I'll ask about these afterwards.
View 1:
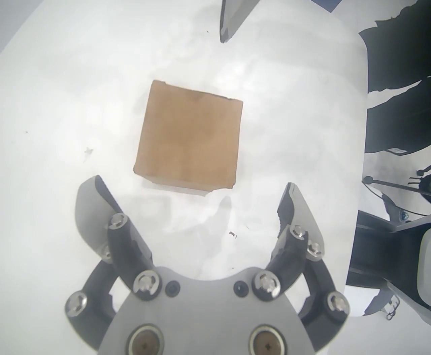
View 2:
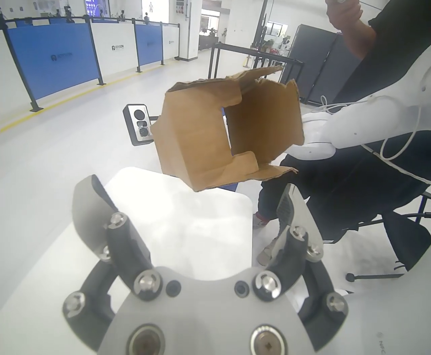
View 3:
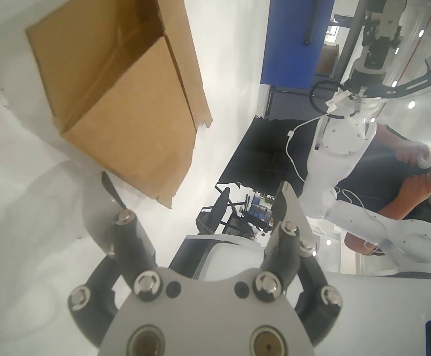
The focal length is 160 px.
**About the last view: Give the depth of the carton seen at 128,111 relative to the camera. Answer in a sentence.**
I'd say 8.7 cm.

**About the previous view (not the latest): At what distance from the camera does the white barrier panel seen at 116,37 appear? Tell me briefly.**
Looks like 315.1 cm.

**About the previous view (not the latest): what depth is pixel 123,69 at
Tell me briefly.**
363.9 cm, roughly.

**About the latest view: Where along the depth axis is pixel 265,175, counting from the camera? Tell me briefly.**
Approximately 75.5 cm.

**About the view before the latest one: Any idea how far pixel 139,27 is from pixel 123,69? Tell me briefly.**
Straight line: 110.8 cm.

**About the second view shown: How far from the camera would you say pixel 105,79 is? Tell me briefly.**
Somewhere near 337.5 cm.

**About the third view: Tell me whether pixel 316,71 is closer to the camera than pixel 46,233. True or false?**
False

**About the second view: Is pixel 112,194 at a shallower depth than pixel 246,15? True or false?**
True

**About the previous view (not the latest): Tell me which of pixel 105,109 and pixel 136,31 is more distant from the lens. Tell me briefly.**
Pixel 136,31, by depth.

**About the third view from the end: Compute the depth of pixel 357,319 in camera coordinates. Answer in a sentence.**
I'd say 100.8 cm.

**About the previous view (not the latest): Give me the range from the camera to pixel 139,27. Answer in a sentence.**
It's 360.3 cm away.

